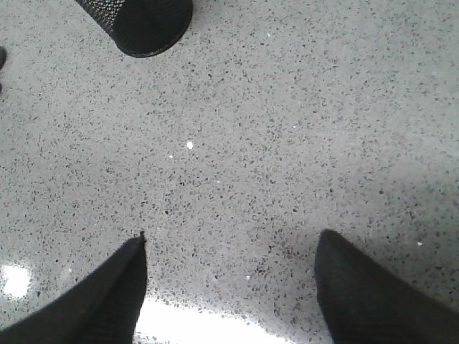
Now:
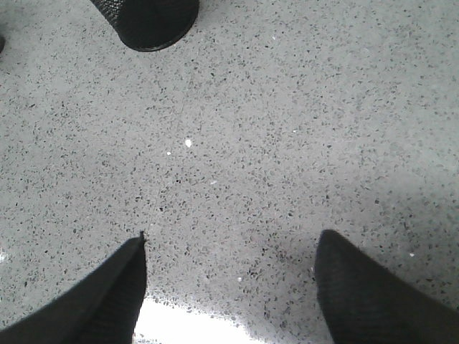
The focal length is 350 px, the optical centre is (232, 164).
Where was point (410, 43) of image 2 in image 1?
[406, 30]
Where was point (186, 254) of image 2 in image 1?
[193, 255]
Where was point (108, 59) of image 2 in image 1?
[107, 67]
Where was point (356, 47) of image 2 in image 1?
[352, 38]
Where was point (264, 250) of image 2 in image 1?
[270, 247]
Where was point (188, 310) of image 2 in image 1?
[199, 311]
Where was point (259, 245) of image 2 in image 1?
[266, 243]
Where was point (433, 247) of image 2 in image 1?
[441, 235]
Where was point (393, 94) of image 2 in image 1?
[392, 83]
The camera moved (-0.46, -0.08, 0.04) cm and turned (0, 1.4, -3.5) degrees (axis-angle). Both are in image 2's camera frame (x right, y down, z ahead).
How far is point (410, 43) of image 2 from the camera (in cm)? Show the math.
Match in image 1: (406, 30)
Lens distortion: small
Without the rotation = (406, 30) rotated by (0, -1.4, 3.5) degrees = (403, 42)
Disparity in x = 403 - 410 = -7 px, too small to triangulate
Estimated depth: about 26.1 cm
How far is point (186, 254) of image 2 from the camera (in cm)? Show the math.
Match in image 1: (193, 255)
Lens distortion: small
Without the rotation = (193, 255) rotated by (0, -1.4, 3.5) degrees = (179, 252)
Disparity in x = 179 - 186 = -7 px, too small to triangulate
Estimated depth: about 25.1 cm
